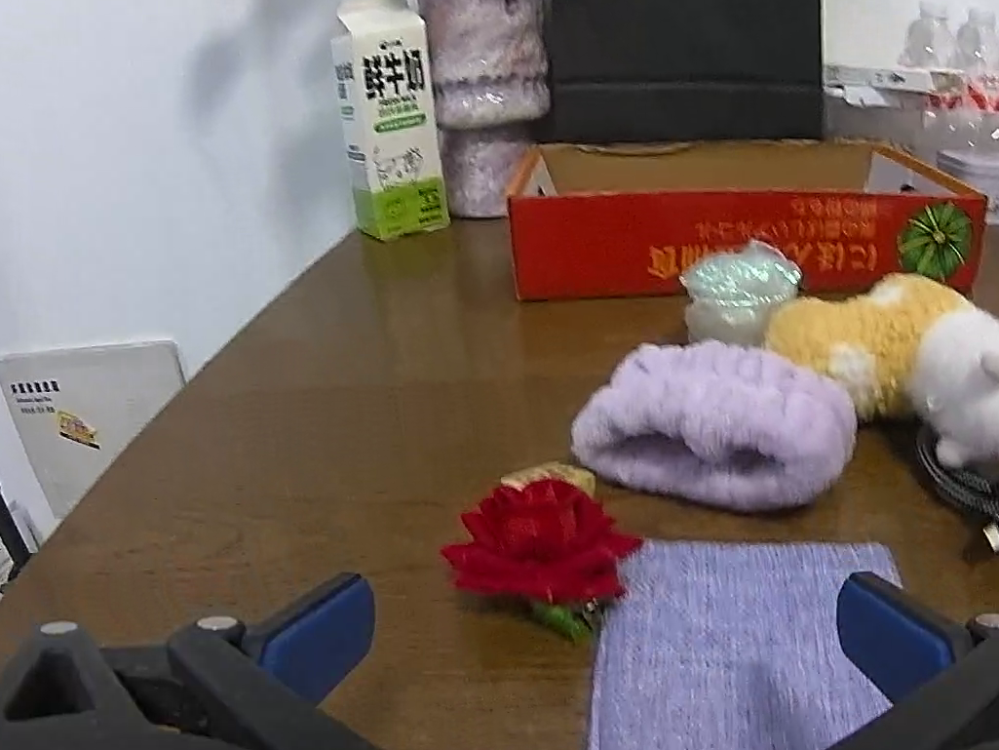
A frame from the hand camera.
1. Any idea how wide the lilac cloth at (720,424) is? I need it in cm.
Approx. 6 centimeters.
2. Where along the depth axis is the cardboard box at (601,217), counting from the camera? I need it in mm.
Approx. 449 millimeters.
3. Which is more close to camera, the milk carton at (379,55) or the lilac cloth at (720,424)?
The lilac cloth.
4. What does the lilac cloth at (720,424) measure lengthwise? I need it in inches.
Approx. 4 inches.
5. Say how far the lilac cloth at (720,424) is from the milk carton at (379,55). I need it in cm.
Approx. 52 centimeters.
